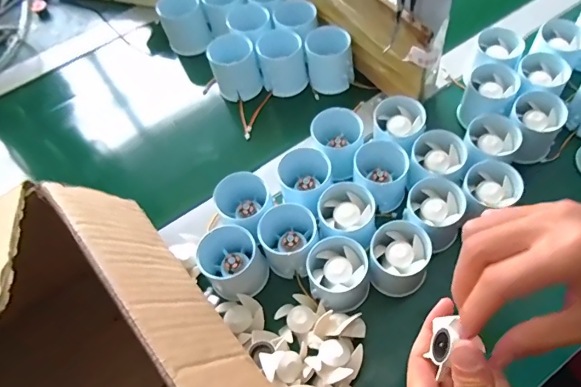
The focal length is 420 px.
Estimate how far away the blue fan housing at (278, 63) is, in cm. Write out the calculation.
Edges: (275, 28), (289, 97)
Real size ≈ 8.4 cm
Size in pixels = √((289 - 275)² + (97 - 28)²) = 70 px
Distance = focal length · real size / size in pixels = 420 · 8.4 / 70 = 50.4 cm
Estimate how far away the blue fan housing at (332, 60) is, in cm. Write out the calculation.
Edges: (329, 25), (329, 95)
Real size ≈ 8.2 cm
Size in pixels = 95 - 25 = 70 px
Distance = focal length · real size / size in pixels = 420 · 8.2 / 70 = 49.2 cm
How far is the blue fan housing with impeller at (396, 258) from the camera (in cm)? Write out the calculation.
Edges: (400, 219), (400, 297)
Real size ≈ 7.0 cm
Size in pixels = 297 - 219 = 78 px
Distance = focal length · real size / size in pixels = 420 · 7.0 / 78 = 37.7 cm
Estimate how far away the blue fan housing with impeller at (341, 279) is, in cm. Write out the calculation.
Edges: (338, 235), (338, 312)
Real size ≈ 6.8 cm
Size in pixels = 312 - 235 = 77 px
Distance = focal length · real size / size in pixels = 420 · 6.8 / 77 = 37.1 cm
